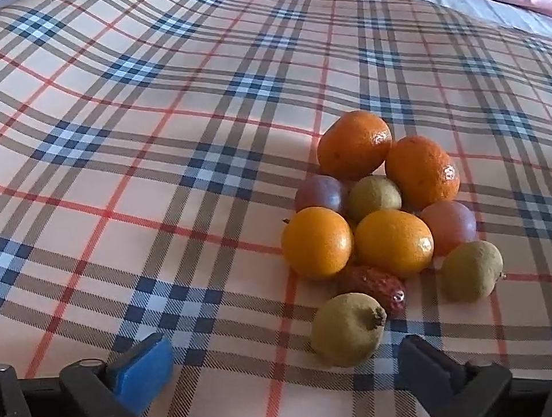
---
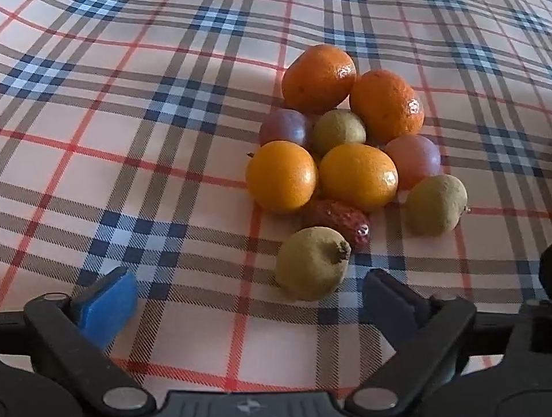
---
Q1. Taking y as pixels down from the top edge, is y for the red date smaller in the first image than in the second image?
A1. no

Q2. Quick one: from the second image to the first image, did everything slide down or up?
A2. down

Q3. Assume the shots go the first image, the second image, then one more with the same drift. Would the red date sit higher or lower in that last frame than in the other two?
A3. higher

